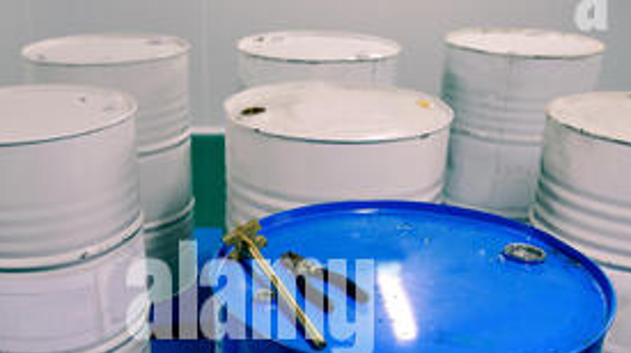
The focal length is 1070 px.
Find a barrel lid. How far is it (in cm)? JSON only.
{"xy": [437, 289], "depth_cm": 174.1}
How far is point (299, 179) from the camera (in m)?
2.21
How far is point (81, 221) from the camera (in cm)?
222.4
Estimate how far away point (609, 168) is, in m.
2.21
